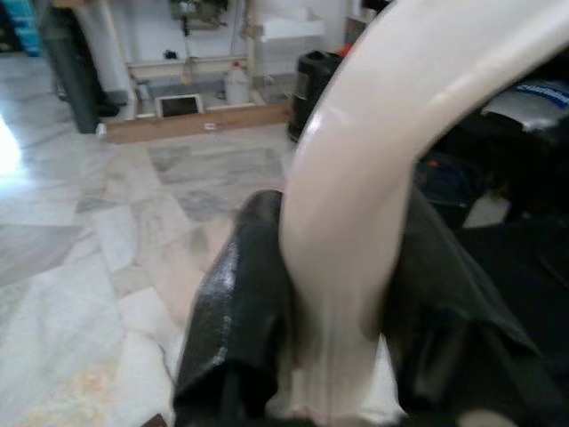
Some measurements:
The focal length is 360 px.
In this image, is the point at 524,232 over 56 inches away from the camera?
No.
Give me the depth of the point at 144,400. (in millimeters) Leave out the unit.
798
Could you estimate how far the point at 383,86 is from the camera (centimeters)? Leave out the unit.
7.9
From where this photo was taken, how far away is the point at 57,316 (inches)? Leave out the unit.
37.8
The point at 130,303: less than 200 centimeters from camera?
Yes.
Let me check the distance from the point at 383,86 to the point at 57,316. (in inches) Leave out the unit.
44.4
